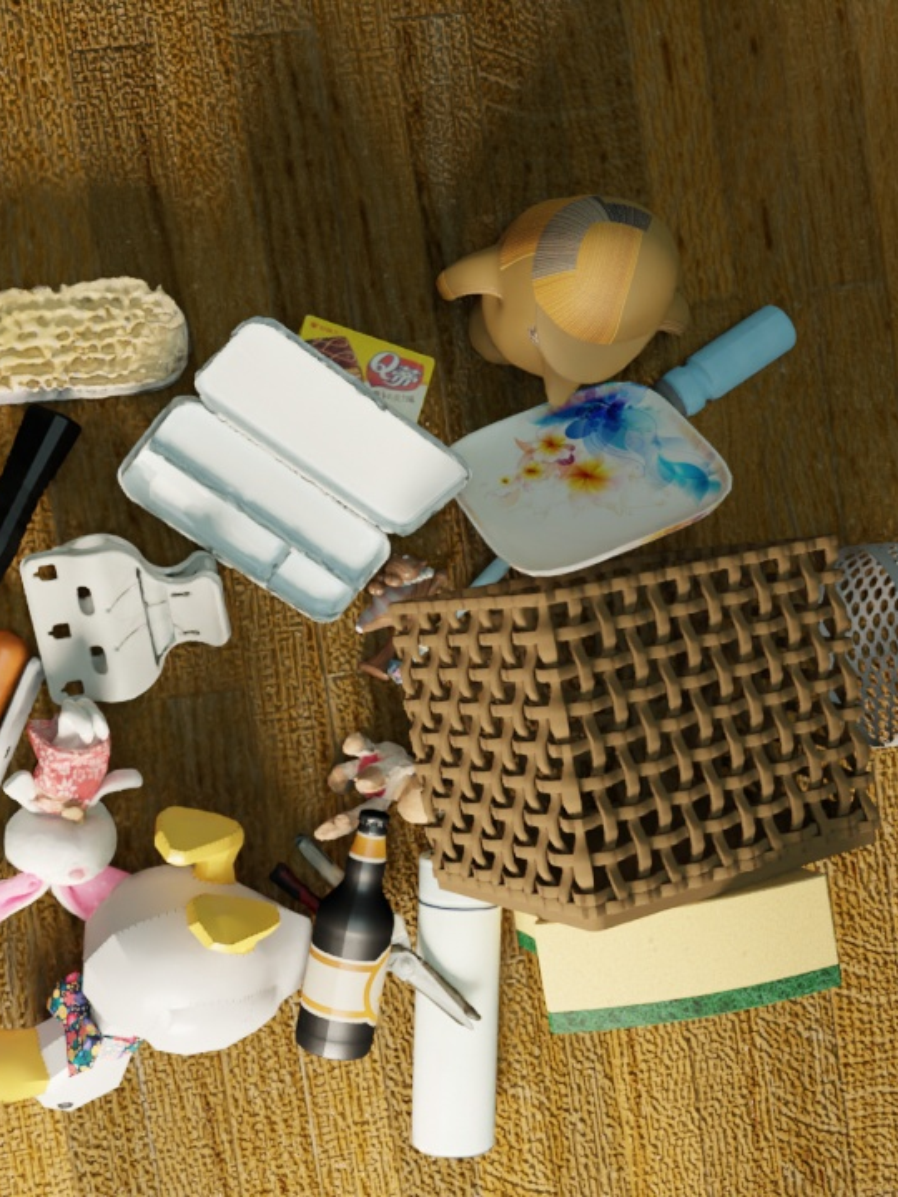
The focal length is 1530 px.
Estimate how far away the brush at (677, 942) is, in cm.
110.8
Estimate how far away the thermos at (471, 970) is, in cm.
118.6
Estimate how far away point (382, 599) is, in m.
1.163
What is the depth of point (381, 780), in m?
1.142
